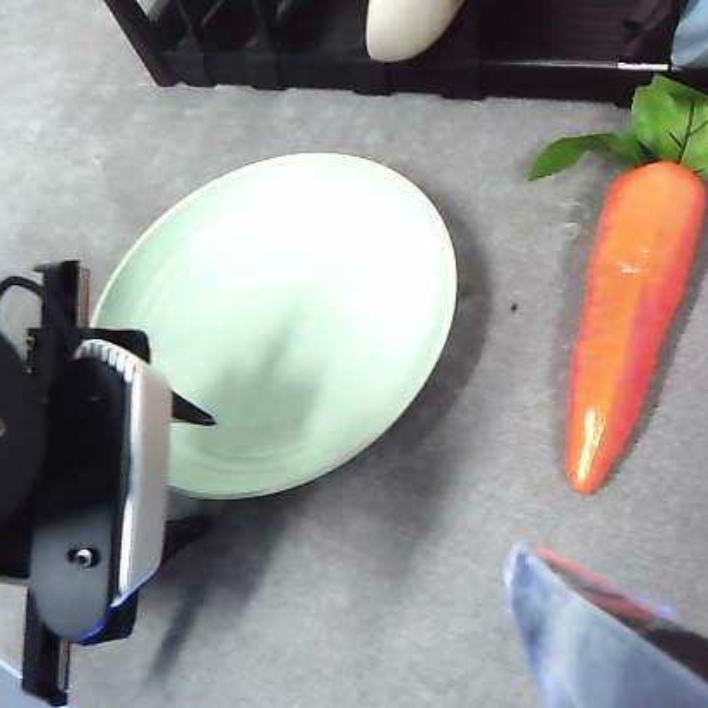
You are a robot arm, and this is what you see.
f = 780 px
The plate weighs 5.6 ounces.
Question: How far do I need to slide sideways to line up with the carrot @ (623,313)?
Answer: Right 0.150 metres

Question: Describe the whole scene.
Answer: A pale green plate sits on a grey surface, with an orange carrot with green leaves to its right. A black rack holding a whitish rounded object runs along the top. Part of a black and silver gripper is at the left, and a bluish object with a reddish edge is at the bottom right.

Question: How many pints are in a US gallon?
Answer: There are 8 pints in a US gallon.

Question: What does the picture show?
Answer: It shows a gripper by a light green plate on a grey surface, with a carrot and a black rack nearby.

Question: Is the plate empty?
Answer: Yes, it's empty.

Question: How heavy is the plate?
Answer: The plate weighs 5.6 ounces.

